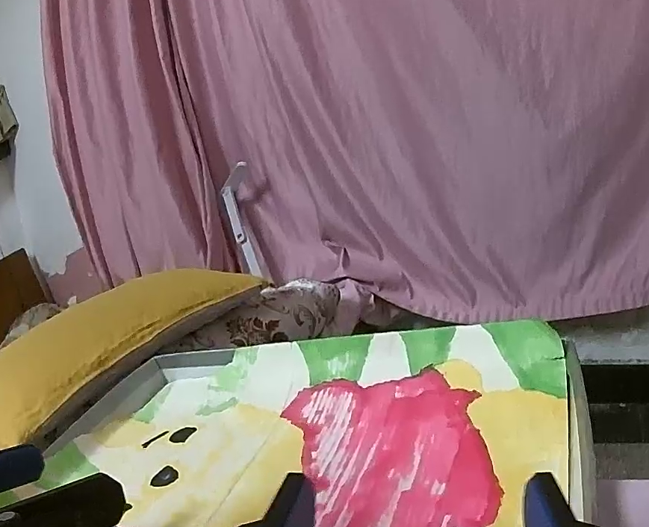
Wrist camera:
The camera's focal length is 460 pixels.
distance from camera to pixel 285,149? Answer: Around 135 cm
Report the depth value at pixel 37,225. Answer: Around 219 cm
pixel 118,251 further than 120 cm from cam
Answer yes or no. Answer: Yes
